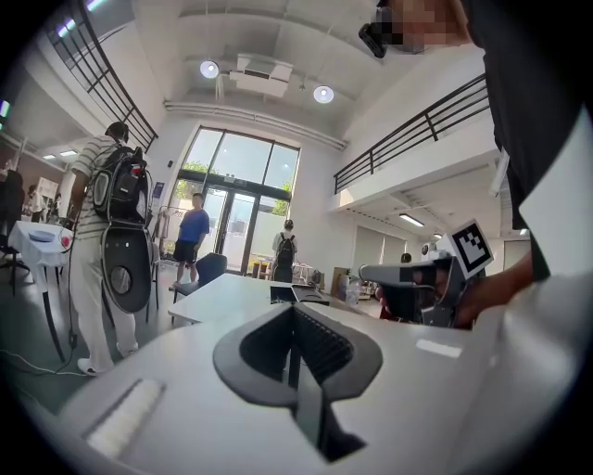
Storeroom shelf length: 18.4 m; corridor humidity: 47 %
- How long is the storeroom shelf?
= 18.4 m
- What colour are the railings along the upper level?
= The railings are black.
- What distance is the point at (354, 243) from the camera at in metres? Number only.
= 4.5
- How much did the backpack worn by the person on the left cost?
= I can't tell the backpack's price from the photo.
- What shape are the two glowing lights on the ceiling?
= They are round.
